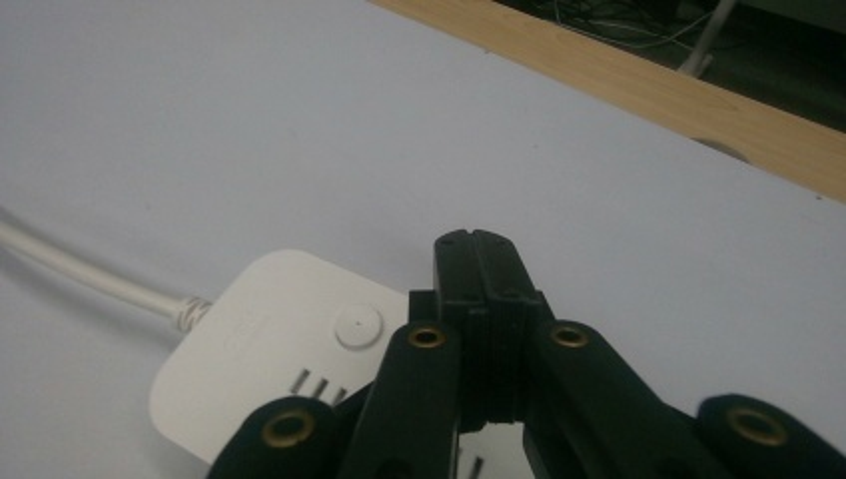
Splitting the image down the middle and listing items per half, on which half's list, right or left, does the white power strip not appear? Right.
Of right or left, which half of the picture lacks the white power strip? Right.
